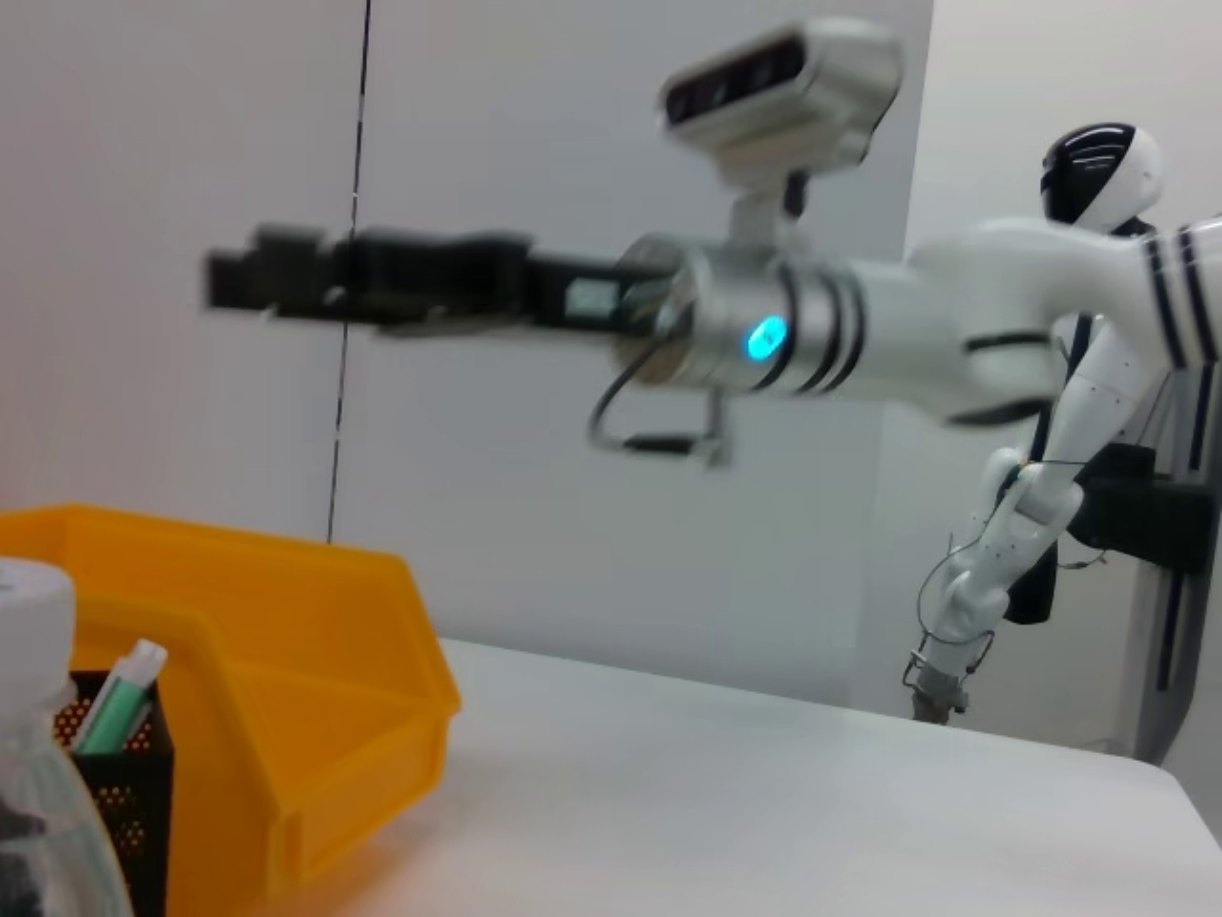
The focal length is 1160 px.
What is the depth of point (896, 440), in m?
2.454
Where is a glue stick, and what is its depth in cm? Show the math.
Pixel: (121, 694)
Endpoints: (99, 689), (146, 714)
Size in pixels = sqrt((146 - 99)**2 + (714 - 689)**2) = 53 px
Actual size ~ 1.5 cm
Depth = focal length * actual size / size in pixels = 1160 * 1.5 / 53 = 32.8 cm
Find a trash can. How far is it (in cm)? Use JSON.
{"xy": [289, 652], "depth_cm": 52.5}
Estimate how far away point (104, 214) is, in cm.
82.2
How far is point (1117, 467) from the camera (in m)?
1.995
